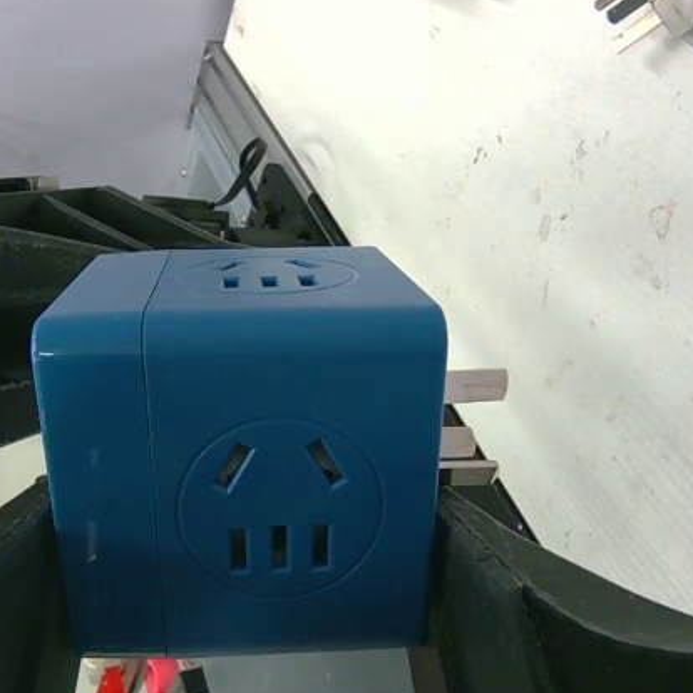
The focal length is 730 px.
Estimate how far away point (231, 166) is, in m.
0.649
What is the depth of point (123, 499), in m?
0.107
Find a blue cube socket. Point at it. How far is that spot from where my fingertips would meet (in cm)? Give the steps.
Where the fingertips would meet: pixel (247, 479), depth ≈ 14.9 cm
Blue cube socket: pixel (240, 365), depth ≈ 10.1 cm
Forward = object depth − fingertip depth = 10.1 − 14.9 = -4.8 cm
Right of the fingertips ≈ 0.0 cm
Down from the fingertips ≈ -2.2 cm
Straight-line distance = √(forward² + right² + down²) = √((-4.8)² + 0.0² + (-2.2)²) = 5.3 cm
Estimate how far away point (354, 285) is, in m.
0.115
